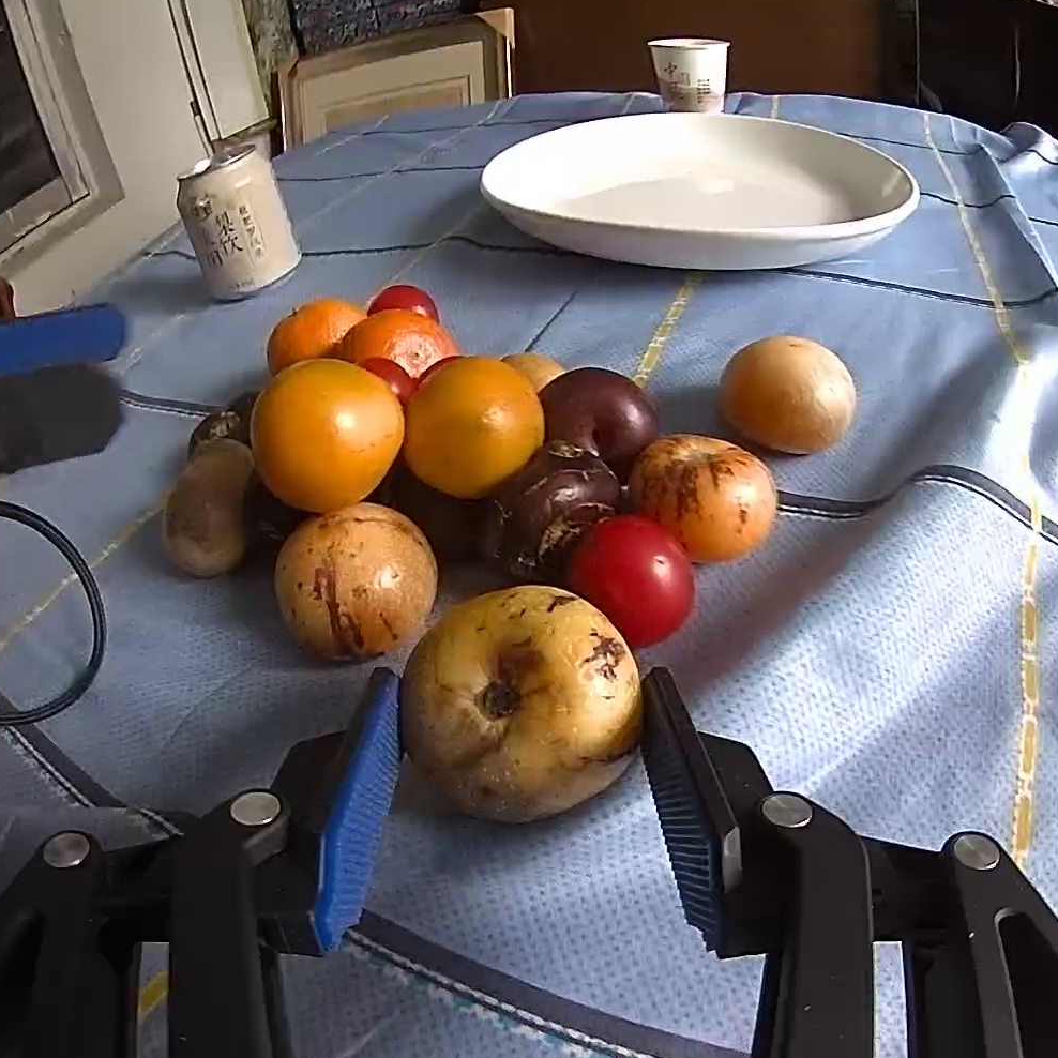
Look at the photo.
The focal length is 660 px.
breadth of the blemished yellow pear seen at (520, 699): 1.7 inches
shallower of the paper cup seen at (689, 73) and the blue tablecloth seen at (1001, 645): the blue tablecloth
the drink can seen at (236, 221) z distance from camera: 13.3 inches
